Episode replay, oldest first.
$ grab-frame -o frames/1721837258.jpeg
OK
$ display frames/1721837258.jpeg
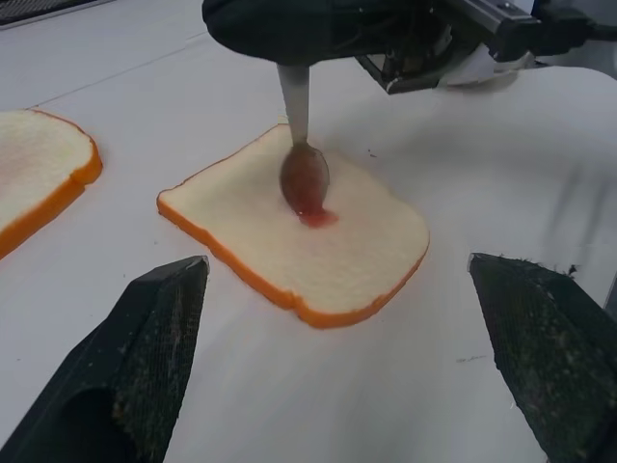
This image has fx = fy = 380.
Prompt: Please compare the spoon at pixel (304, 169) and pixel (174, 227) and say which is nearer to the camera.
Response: The spoon at pixel (304, 169)

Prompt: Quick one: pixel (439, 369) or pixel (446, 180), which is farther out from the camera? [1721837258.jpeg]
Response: Pixel (446, 180)

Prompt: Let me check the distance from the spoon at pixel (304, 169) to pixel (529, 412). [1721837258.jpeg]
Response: 0.149 metres

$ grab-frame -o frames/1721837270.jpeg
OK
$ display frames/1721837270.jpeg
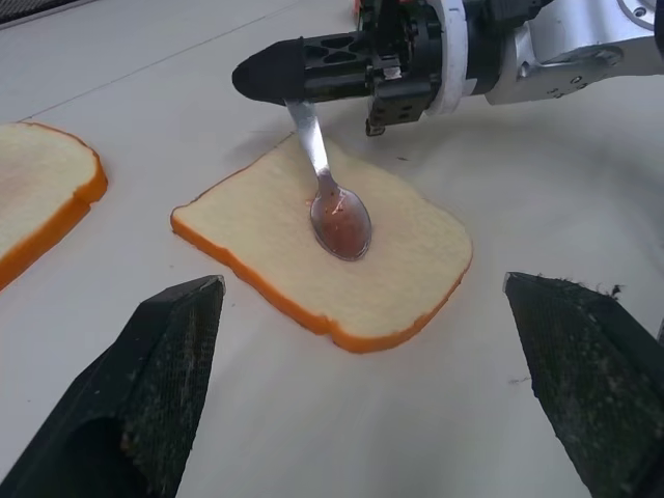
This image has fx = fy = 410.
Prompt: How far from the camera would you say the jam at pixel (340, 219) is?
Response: 0.225 metres

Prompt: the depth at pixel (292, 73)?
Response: 0.220 metres

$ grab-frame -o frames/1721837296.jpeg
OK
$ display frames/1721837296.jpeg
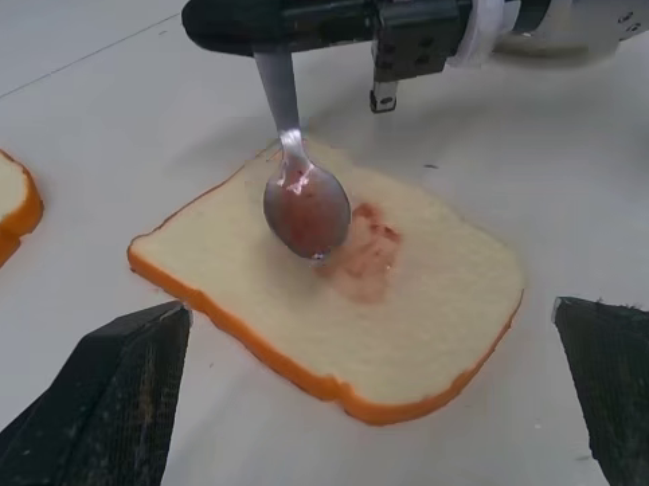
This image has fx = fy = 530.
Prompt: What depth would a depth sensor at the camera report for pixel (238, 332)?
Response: 0.206 metres

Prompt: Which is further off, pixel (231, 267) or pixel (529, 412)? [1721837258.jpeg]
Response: Pixel (231, 267)

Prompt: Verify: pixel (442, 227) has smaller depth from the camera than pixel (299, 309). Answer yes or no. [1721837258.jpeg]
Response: No

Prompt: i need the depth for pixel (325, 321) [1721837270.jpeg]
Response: 0.195 metres

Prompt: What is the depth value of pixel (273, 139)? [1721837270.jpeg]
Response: 0.288 metres

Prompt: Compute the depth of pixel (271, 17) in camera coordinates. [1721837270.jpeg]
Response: 0.439 metres

